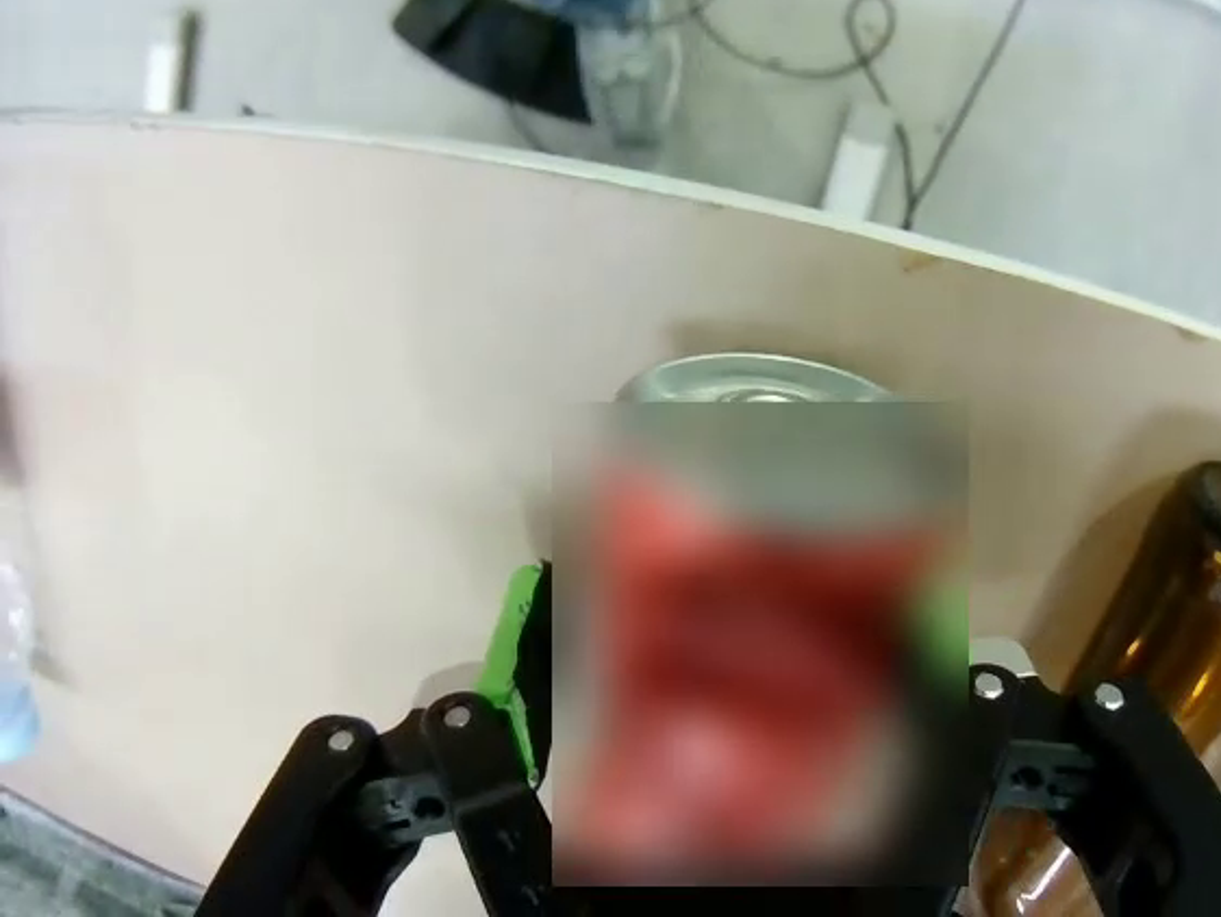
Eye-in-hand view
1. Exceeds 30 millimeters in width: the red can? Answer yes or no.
Yes.
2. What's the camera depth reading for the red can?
133 millimeters.
